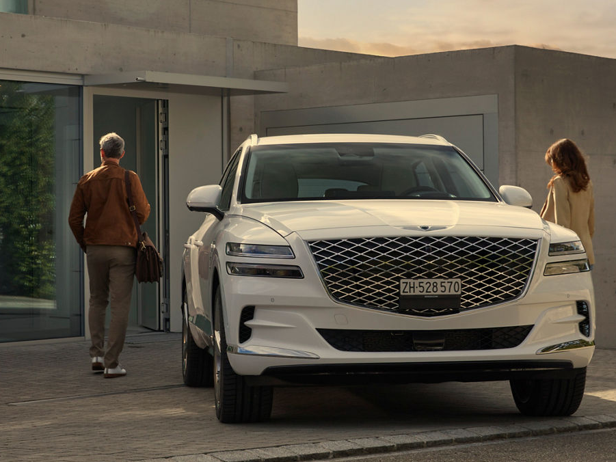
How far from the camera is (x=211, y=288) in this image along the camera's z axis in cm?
790

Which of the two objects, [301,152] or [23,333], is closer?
[301,152]

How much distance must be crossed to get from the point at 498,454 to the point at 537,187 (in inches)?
291

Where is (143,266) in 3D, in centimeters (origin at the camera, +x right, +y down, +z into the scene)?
(-144, 31, 1044)

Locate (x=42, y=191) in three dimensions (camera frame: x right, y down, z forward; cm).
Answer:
(-309, -46, 1391)

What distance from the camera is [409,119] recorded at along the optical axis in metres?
14.5

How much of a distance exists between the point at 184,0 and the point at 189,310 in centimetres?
1322

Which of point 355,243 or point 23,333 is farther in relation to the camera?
point 23,333

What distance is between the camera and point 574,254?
7510 mm

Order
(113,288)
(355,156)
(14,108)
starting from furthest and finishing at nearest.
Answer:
(14,108), (113,288), (355,156)

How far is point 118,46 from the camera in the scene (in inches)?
570

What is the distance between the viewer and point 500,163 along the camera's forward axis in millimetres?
13387

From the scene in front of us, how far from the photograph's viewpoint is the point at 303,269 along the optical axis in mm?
7067

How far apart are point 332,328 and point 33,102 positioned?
772 centimetres

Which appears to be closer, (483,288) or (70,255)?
(483,288)

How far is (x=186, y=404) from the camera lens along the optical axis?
29.0ft

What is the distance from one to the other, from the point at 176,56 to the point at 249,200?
7.19m

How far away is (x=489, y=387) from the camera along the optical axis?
975 cm

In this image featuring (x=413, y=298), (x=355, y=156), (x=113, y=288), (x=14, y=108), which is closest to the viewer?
(x=413, y=298)

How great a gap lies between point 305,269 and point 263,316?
38 cm

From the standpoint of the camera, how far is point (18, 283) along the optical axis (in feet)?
44.4

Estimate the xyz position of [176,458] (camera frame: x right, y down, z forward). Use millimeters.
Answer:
(-721, 1249, 6555)

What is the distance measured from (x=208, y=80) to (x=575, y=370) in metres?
7.75
